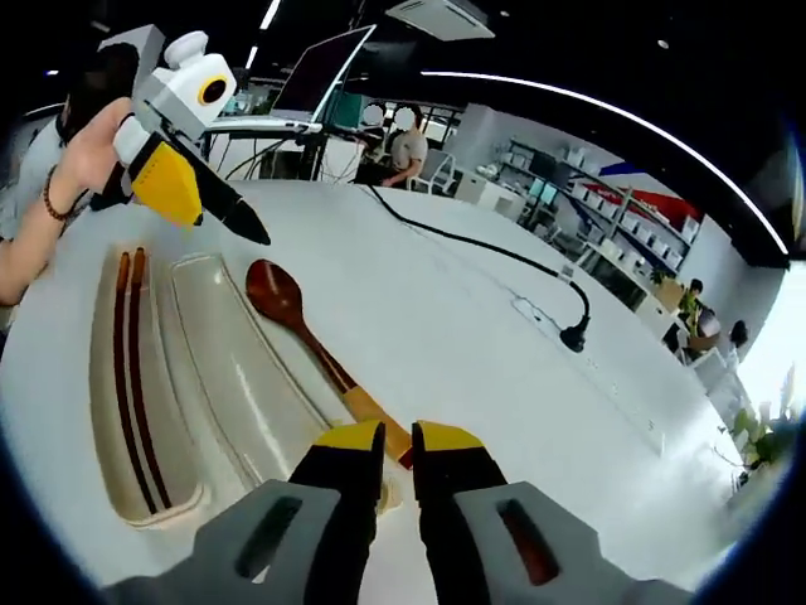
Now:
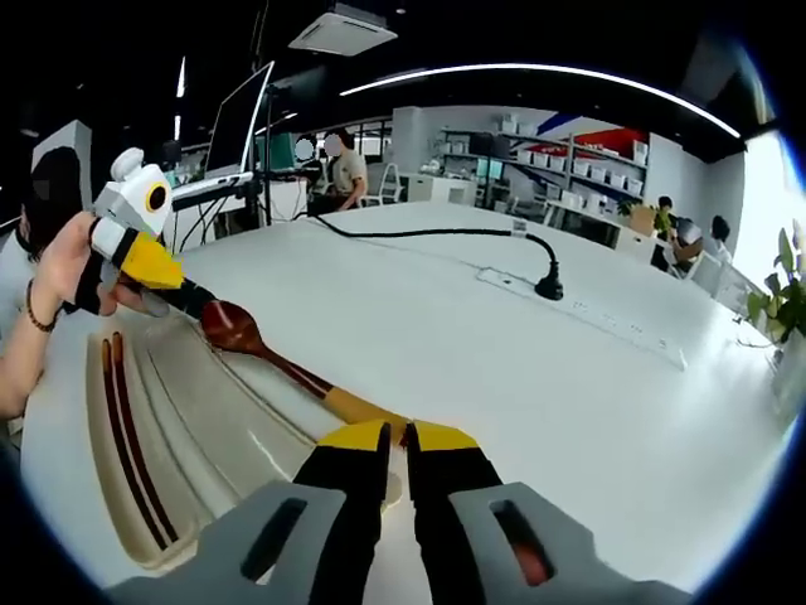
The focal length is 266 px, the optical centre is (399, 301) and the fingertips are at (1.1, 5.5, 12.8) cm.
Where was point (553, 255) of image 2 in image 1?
[588, 309]
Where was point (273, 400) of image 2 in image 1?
[302, 380]
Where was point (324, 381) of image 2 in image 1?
[349, 376]
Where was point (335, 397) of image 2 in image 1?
[355, 395]
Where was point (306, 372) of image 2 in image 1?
[335, 362]
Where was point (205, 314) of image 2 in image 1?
[253, 271]
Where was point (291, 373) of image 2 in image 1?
[321, 360]
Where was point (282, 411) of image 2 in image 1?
[308, 393]
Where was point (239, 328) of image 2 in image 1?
[284, 296]
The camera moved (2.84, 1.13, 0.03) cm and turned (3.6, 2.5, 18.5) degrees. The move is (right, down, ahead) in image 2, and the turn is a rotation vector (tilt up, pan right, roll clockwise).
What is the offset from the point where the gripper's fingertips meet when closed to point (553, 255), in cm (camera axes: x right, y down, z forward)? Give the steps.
In image 1: (588, 309)
Lens distortion: too large to triangulate
Estimated depth ≈ 26.4 cm
Right of the camera ≈ 17.6 cm
Down from the camera ≈ -5.3 cm
Offset = (right, down, depth) − fingertips = (17.6, -5.3, 26.4) − (1.1, 5.5, 12.8) = (16.5, -10.8, 13.6) cm
Between the fingers? no
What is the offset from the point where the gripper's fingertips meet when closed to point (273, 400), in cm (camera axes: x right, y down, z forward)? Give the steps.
In image 1: (302, 380)
Lens distortion: too large to triangulate
Estimated depth ≈ 13.9 cm
Right of the camera ≈ -7.6 cm
Down from the camera ≈ 5.9 cm
Offset = (right, down, depth) − fingertips = (-7.6, 5.9, 13.9) − (1.1, 5.5, 12.8) = (-8.7, 0.4, 1.1) cm
Between the fingers? no
